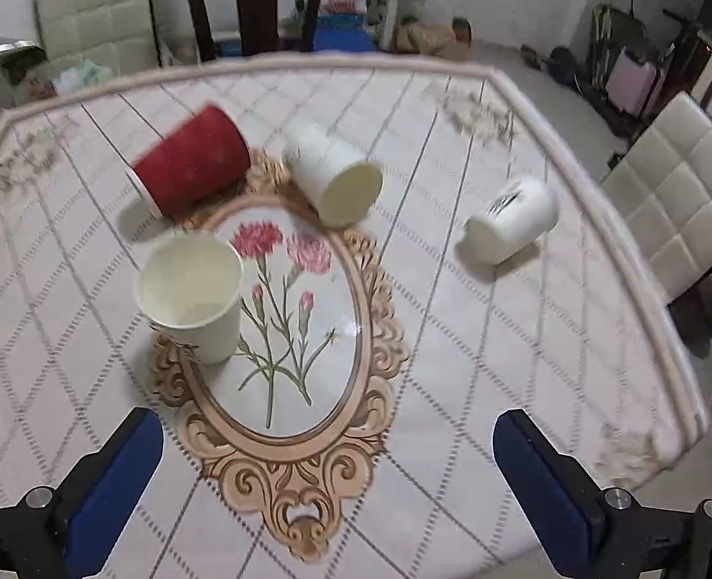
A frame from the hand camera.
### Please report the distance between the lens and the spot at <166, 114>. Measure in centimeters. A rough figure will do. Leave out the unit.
45

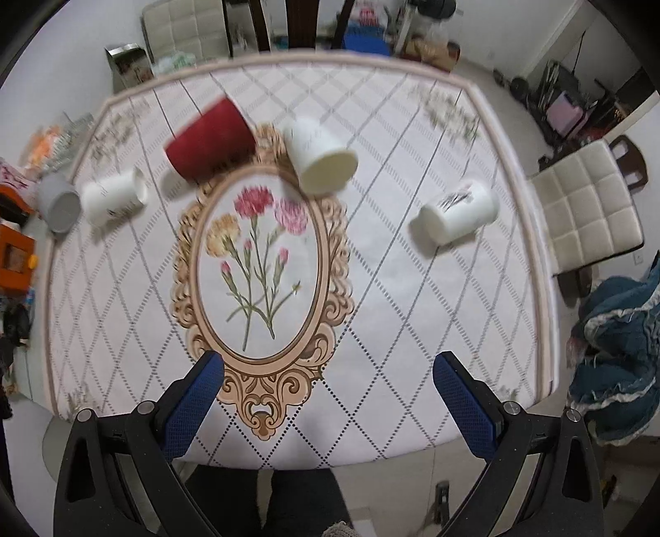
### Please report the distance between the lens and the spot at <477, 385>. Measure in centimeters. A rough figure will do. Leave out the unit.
8

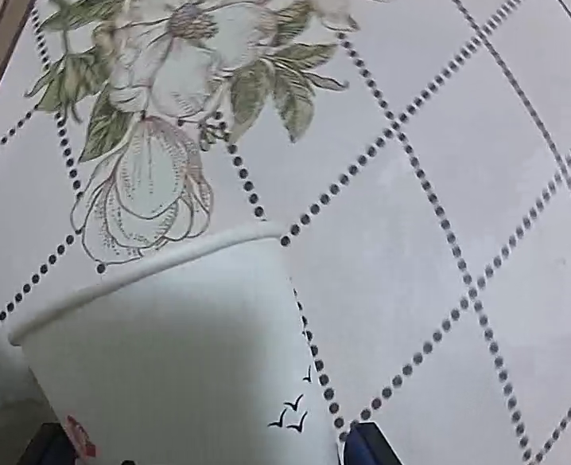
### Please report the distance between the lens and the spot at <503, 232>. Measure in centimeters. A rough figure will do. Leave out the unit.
16

